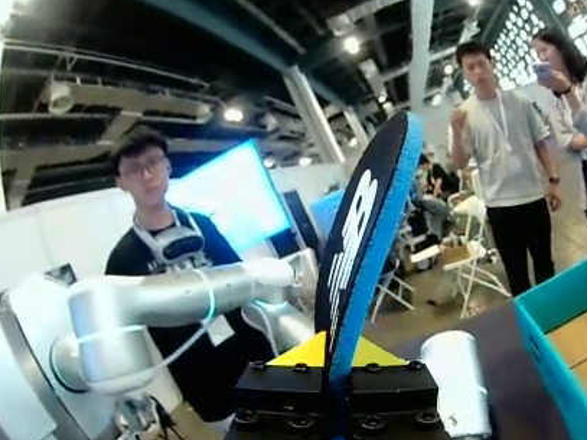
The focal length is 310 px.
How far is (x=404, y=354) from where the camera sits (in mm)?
774

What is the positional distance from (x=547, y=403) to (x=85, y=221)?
3546mm

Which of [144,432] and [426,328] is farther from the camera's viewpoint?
[426,328]

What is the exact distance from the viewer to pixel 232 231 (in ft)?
6.608

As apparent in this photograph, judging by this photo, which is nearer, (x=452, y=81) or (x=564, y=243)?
(x=564, y=243)

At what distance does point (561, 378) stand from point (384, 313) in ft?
8.808

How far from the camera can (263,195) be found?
2.020 metres

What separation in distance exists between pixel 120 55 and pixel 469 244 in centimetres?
444.4

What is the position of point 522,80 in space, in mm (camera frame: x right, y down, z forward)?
(5262, -3401, 5093)

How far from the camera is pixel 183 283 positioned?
51.3 centimetres

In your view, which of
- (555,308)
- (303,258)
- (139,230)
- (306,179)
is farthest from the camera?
(306,179)

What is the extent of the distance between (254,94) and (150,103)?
225.6 centimetres

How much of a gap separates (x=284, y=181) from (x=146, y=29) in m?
3.842

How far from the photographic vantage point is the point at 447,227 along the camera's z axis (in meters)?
3.415

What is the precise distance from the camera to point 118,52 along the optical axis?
3027mm

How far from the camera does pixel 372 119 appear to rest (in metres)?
7.242

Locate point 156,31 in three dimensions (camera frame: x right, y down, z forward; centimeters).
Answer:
(-194.8, -249.6, 322.1)

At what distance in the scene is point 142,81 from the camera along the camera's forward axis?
3.745m

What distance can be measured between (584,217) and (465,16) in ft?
18.140

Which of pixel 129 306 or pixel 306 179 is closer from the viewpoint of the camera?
pixel 129 306

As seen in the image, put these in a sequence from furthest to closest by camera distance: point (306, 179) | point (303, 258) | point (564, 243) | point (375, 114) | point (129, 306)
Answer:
point (375, 114)
point (306, 179)
point (303, 258)
point (564, 243)
point (129, 306)

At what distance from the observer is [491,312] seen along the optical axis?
0.709m

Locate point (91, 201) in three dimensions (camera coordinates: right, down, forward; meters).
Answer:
(-2.227, -0.203, 2.791)
